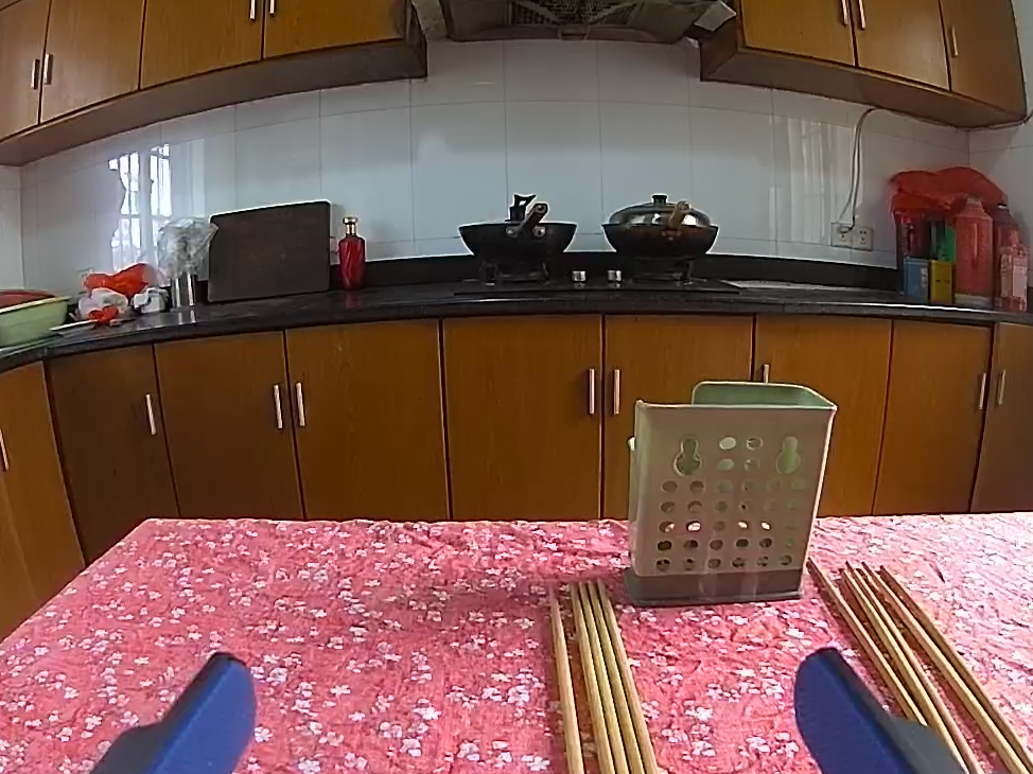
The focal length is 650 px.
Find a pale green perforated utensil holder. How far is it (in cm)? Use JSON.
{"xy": [728, 496], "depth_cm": 41.0}
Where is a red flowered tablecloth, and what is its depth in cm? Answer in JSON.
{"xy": [338, 741], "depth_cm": 30.8}
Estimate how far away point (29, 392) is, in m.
1.366
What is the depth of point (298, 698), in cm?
33.9
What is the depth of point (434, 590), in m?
0.464
